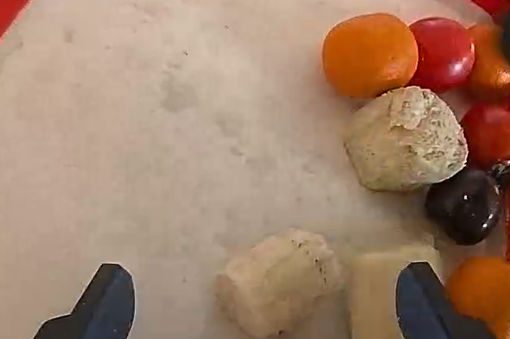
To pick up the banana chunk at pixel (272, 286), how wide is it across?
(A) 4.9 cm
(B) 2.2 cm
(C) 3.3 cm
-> (C)
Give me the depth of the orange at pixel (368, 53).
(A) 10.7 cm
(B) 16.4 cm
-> (B)
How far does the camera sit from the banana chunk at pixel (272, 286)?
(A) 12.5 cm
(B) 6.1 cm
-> (A)
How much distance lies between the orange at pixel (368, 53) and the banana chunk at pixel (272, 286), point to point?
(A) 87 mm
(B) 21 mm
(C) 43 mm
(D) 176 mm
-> (A)
